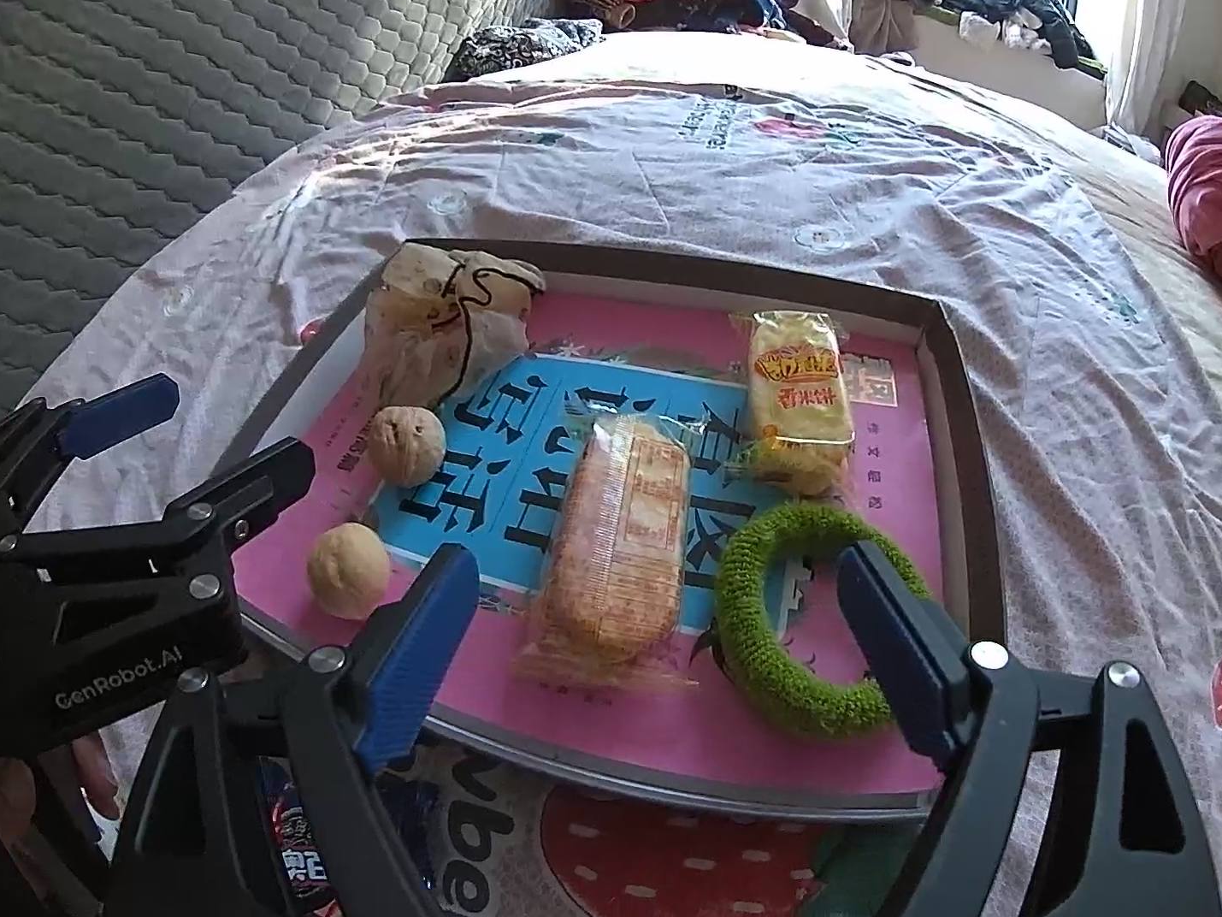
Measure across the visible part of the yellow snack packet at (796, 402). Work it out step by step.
Actual span ≈ 3.9 cm
Edge pixels: (749, 402), (848, 404)
Apparent span = sqrt((848 - 749)^2 + (404 - 402)^2) = 99 px
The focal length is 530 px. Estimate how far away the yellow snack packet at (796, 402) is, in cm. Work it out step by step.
Depth = focal length * actual span / apparent span = 530 * 3.9 / 99 = 20.9 cm
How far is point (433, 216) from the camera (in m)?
0.348
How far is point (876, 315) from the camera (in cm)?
24.8
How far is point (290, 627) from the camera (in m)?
0.152
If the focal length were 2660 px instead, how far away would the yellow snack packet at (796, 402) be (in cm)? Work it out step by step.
Depth = focal length * actual span / apparent span = 2660 * 3.9 / 99 = 104.8 cm
